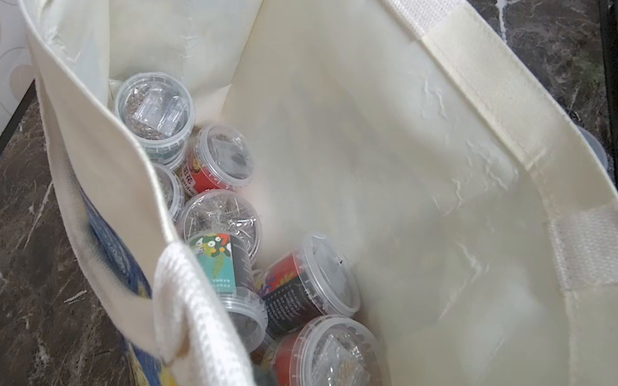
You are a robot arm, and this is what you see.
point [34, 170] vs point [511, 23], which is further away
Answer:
Point [511, 23].
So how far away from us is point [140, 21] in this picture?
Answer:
About 23.9 cm.
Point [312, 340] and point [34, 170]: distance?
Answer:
About 40.5 cm.
